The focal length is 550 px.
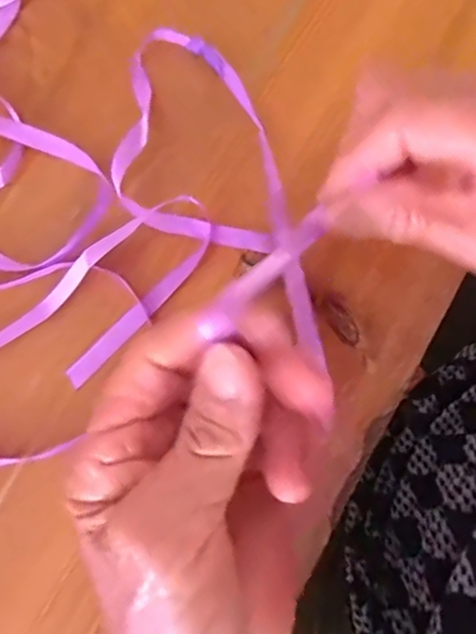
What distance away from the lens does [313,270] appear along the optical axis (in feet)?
0.894

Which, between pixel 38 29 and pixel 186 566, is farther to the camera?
pixel 38 29

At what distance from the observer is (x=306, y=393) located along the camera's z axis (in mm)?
178

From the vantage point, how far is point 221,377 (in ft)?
0.566

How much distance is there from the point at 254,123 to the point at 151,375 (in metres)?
0.155

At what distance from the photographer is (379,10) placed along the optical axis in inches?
10.82

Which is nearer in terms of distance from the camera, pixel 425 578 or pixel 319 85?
pixel 319 85

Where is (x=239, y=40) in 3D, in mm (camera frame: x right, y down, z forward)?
(0, -155, 288)

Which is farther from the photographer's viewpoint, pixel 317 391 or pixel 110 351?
pixel 110 351

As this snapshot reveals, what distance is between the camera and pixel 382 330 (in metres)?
0.273

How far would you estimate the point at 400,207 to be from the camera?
18.0 cm

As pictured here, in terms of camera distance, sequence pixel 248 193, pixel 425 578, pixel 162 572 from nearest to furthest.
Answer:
1. pixel 162 572
2. pixel 248 193
3. pixel 425 578

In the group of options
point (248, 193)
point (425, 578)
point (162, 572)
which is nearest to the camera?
point (162, 572)

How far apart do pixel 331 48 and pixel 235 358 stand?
0.667 feet

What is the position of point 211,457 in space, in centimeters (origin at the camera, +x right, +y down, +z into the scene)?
(-0.7, 3.8, 17.1)

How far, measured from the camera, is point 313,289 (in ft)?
0.899

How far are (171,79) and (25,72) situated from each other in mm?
81

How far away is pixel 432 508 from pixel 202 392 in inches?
8.14

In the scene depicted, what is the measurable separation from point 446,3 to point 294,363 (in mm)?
228

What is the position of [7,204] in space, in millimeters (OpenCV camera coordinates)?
(-119, -61, 295)

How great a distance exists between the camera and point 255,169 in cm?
27.7

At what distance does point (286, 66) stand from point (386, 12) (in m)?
0.063

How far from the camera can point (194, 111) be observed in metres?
0.283
